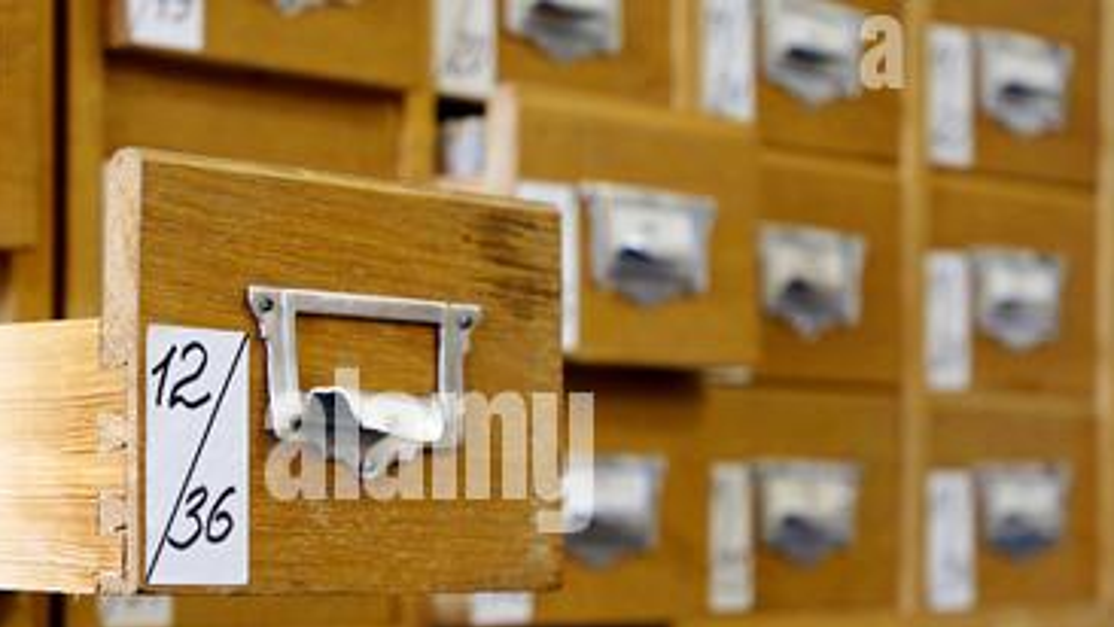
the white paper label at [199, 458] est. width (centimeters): 3.0
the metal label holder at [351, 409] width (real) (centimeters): 6.2
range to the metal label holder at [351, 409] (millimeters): 1138
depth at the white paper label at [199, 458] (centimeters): 110.1
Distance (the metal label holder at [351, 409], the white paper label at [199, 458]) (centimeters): 6.0
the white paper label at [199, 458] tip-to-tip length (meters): 0.076
